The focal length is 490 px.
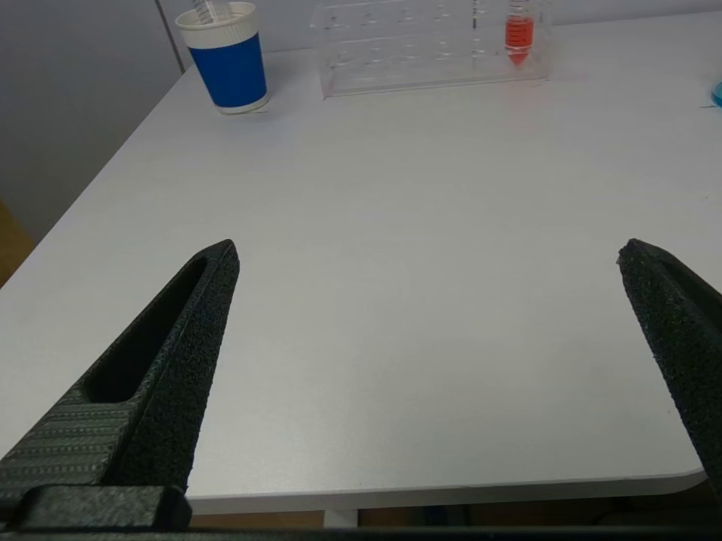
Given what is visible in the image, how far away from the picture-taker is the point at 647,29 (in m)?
0.578

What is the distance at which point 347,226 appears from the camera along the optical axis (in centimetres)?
35.1

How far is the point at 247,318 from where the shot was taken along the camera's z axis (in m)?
0.295

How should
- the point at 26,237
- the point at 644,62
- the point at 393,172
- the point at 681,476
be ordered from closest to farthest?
the point at 681,476
the point at 393,172
the point at 644,62
the point at 26,237

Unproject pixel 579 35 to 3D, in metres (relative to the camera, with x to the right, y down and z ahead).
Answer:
(0.276, -0.296, 0.588)

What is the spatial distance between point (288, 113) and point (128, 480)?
0.488m

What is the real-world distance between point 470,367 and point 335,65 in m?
0.401

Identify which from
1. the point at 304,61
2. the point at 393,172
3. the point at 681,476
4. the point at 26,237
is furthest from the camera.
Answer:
the point at 26,237

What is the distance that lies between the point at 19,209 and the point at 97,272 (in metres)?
0.765

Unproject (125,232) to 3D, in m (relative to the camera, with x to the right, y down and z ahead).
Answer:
(-0.180, -0.029, 0.384)

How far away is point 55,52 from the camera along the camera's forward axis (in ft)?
2.376

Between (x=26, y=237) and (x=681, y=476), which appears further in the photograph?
(x=26, y=237)

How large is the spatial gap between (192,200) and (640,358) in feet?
1.124

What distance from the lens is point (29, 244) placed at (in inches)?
70.98

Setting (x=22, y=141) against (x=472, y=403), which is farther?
(x=22, y=141)

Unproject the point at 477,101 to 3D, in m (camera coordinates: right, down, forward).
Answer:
(0.118, -0.169, 0.477)

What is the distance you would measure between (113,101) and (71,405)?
0.826 meters

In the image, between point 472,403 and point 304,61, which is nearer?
point 472,403

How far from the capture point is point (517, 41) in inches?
19.04

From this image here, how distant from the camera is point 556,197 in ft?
1.123

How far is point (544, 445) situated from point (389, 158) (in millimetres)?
273

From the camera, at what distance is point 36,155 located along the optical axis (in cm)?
85.8

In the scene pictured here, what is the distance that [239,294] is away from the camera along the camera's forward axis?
311 millimetres
